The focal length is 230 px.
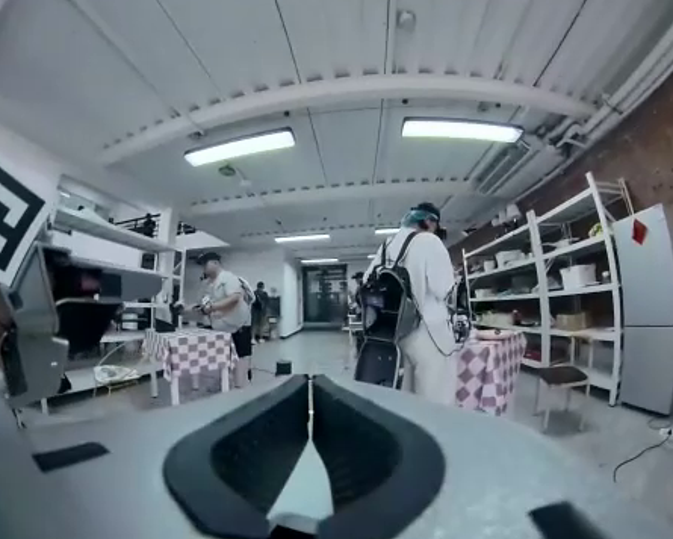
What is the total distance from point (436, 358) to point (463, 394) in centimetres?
34.8

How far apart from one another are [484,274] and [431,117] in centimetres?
294.9

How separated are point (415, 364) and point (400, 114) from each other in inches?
94.15

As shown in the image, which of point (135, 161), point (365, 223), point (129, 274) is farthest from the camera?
point (365, 223)

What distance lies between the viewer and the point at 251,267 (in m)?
5.65

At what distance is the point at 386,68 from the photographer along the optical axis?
62.26 inches

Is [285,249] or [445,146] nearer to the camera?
[445,146]

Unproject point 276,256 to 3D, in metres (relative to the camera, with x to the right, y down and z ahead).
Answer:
(-1.540, -0.329, 5.654)

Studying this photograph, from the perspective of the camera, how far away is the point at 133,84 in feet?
3.98

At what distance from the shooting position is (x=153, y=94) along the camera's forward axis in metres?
1.41

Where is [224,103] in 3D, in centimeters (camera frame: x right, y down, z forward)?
(-103.5, -159.8, 172.0)

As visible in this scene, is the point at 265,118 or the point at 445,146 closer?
the point at 265,118

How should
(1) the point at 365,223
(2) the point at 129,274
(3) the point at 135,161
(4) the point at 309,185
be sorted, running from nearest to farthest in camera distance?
(2) the point at 129,274
(3) the point at 135,161
(4) the point at 309,185
(1) the point at 365,223

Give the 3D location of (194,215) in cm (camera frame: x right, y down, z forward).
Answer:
(-278.0, -106.4, 389.1)

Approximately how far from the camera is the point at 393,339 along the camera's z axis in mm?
1127

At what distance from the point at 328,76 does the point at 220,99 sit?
1.05 m

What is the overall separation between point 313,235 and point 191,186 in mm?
2747

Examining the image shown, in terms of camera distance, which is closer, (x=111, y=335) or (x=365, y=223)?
(x=111, y=335)

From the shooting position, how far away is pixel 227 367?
194.3 centimetres

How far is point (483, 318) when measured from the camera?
3.73 m

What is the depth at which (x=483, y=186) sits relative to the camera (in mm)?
3261

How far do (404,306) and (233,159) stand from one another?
2.86m

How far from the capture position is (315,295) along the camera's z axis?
19.958 feet
